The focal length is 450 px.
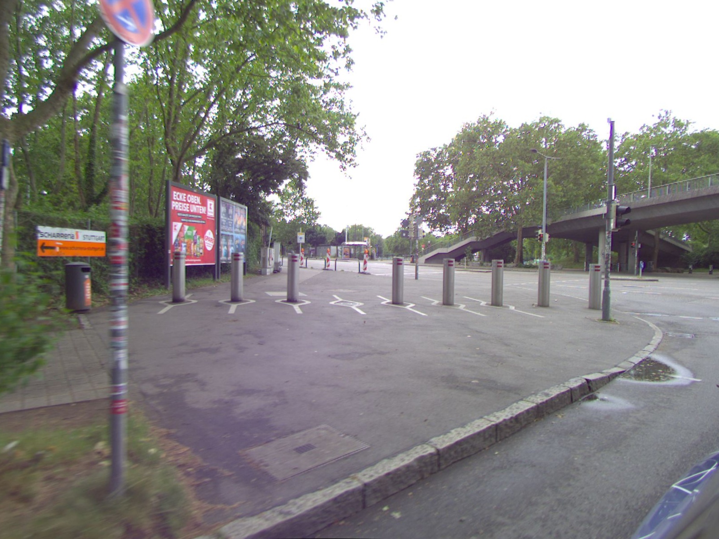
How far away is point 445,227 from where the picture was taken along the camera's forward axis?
222 feet

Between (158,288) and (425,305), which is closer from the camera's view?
(425,305)

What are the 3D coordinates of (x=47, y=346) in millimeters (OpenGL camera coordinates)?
(-4449, -1051, -6064)

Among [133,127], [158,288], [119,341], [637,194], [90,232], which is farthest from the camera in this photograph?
[637,194]

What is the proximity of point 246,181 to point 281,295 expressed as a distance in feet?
57.4

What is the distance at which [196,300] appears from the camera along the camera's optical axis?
1147 centimetres

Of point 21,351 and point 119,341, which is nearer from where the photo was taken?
point 21,351

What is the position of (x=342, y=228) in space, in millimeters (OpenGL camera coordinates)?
(-3120, 6737, -76383)

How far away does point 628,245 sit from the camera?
179 ft

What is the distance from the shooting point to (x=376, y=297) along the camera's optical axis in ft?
44.9

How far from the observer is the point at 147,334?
710 cm

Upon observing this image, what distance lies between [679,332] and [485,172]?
4515cm

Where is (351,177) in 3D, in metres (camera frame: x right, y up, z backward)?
(-0.46, 4.59, -22.98)

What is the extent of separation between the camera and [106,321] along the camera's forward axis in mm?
8188

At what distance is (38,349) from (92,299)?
5.89 m

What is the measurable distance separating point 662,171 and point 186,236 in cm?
4836

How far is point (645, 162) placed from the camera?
153ft

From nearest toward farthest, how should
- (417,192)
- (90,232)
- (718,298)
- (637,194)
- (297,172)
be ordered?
(90,232) → (718,298) → (297,172) → (637,194) → (417,192)

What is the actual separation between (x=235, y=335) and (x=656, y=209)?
41429mm

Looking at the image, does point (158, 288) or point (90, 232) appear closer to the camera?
point (90, 232)

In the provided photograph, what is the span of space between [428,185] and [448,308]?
51.4 metres

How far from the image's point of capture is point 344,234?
76.1 metres

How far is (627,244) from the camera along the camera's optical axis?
54437 millimetres
